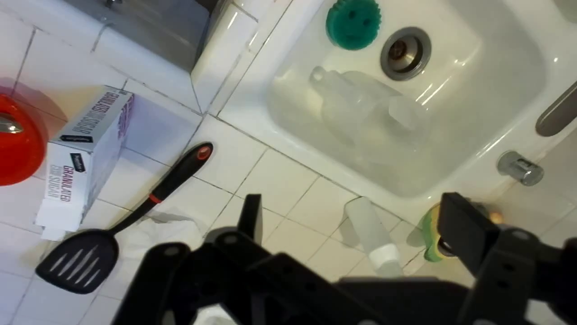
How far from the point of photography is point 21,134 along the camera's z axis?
463 millimetres

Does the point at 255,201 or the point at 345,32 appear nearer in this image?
the point at 255,201

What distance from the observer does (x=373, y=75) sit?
2.418 feet

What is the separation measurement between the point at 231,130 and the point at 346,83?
211 millimetres

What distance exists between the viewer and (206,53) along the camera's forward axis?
1.513 feet

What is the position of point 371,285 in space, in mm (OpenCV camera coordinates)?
(23, 34, 94)

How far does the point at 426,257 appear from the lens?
719 mm

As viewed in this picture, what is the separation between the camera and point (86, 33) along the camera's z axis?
0.419 metres

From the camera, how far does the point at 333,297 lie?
79 millimetres

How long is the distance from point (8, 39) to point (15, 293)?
493mm

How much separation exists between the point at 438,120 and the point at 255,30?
0.499 meters

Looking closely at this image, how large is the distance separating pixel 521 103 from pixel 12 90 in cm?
83.6

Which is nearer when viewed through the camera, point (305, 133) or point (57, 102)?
point (57, 102)

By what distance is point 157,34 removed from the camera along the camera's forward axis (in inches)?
20.86

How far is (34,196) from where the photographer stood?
0.529m

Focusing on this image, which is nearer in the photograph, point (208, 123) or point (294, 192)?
point (208, 123)

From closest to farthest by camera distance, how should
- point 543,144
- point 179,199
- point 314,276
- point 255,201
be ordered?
point 314,276
point 255,201
point 179,199
point 543,144

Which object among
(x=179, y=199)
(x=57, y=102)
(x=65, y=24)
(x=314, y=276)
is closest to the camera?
(x=314, y=276)

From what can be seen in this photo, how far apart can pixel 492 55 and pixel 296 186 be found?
50.1 centimetres

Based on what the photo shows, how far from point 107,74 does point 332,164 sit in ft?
1.200

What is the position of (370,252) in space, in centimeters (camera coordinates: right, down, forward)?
(13.4, 14.6, 55.3)

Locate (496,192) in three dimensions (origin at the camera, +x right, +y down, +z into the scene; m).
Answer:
(0.449, 0.059, 0.721)

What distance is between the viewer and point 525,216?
2.299ft
